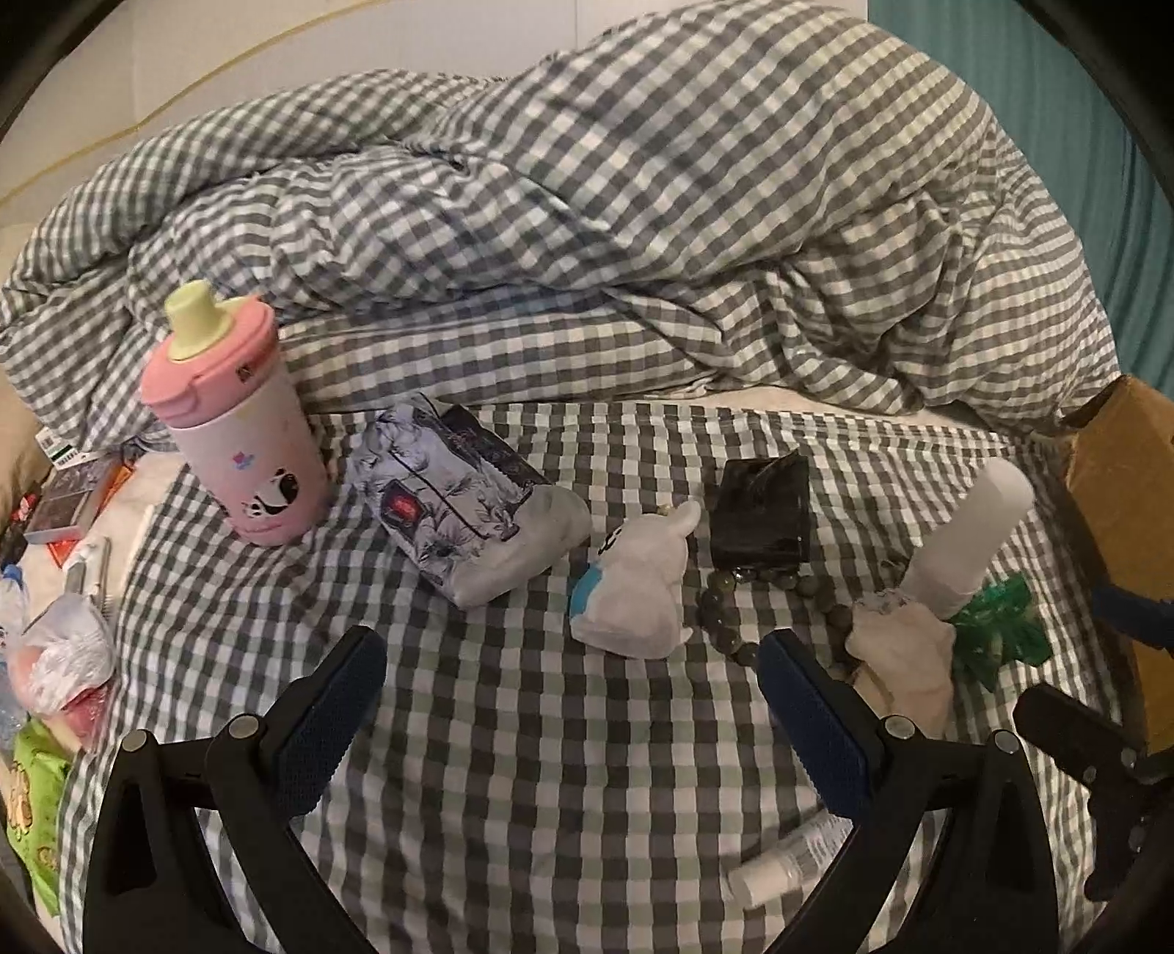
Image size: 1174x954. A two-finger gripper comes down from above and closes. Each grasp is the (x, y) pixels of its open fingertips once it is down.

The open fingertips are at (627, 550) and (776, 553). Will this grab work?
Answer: No

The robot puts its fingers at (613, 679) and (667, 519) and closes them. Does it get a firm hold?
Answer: Yes

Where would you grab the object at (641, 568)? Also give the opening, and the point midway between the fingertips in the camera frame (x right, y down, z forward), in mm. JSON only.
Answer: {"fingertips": [[564, 649], [704, 548]], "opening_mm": 85, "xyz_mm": [32, 42, 199]}

